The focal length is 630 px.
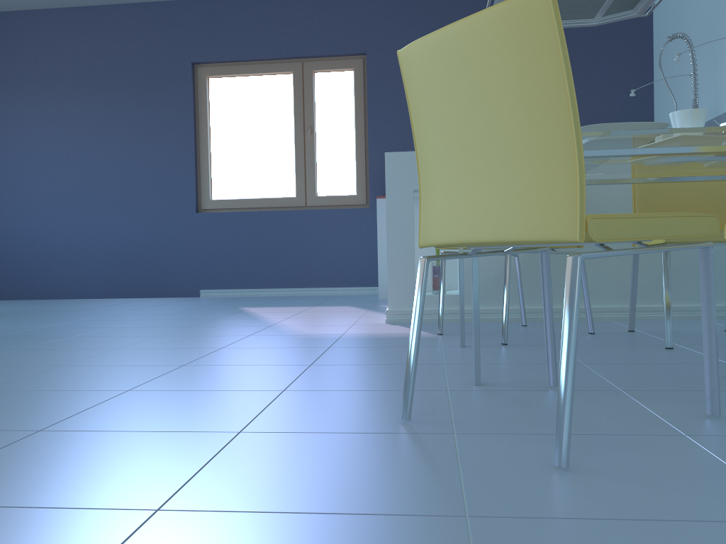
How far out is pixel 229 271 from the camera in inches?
208

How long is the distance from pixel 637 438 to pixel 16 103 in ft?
19.2

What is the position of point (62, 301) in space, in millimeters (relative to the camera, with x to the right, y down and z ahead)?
(-2467, 242, 5166)

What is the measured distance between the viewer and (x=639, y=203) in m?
2.36

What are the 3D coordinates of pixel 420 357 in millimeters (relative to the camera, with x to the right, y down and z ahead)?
(179, 264, 1946)

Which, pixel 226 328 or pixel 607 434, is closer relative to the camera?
pixel 607 434

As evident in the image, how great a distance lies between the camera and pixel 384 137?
5.13 meters

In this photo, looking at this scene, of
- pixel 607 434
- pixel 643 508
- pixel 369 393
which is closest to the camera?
pixel 643 508

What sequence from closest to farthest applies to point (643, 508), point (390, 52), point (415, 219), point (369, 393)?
point (643, 508), point (369, 393), point (415, 219), point (390, 52)

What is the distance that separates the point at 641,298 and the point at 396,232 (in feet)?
3.76

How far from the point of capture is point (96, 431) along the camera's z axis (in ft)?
3.85

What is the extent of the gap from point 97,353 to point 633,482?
6.03 ft

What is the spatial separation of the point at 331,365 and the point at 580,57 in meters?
4.11

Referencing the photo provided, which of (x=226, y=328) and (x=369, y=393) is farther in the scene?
(x=226, y=328)

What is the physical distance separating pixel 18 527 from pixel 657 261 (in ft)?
8.94

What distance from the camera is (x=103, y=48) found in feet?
17.5

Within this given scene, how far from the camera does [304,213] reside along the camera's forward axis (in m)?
5.21

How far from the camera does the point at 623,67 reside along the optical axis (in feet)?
16.1

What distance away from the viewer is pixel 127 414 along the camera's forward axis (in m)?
1.30

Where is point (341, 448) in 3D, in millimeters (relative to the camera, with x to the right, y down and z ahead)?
(-36, 292, 1036)

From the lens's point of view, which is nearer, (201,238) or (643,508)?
(643,508)

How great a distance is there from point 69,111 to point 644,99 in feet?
15.6

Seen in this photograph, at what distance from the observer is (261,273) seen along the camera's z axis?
5260mm
